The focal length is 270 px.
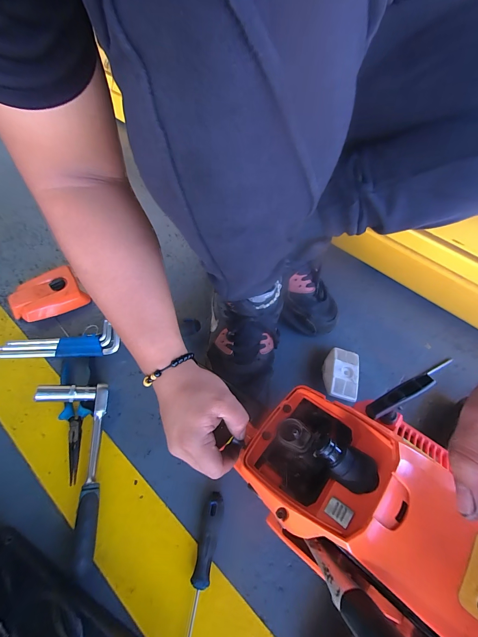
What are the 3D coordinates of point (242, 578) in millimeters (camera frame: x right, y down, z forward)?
(5, 334, 351)

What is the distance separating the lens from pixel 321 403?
0.302 m

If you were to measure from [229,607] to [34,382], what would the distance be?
44.0 cm

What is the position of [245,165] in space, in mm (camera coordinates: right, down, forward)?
(4, -86, 154)

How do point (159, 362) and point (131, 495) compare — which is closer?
point (159, 362)

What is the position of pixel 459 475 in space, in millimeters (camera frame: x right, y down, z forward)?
(131, 94, 162)

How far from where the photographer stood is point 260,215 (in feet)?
0.644

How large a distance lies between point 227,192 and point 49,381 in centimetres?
48.2

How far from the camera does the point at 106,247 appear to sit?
278 mm

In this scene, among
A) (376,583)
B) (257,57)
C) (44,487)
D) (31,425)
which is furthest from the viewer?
(31,425)

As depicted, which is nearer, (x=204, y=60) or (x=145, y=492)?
(x=204, y=60)

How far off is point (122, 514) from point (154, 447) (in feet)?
0.297

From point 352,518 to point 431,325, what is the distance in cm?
43.8

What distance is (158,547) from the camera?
1.202 feet

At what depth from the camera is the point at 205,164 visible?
0.151m

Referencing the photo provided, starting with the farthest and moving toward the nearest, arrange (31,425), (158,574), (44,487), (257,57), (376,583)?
(31,425) > (44,487) > (158,574) > (376,583) > (257,57)

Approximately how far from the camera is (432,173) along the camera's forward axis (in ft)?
1.028

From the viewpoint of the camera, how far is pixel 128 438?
43.3cm

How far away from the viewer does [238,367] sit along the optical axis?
411mm

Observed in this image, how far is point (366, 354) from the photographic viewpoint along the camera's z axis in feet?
1.646

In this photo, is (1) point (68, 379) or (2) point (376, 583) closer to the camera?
(2) point (376, 583)

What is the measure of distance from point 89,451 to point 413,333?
1.954 feet

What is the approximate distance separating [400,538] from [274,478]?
0.111 metres
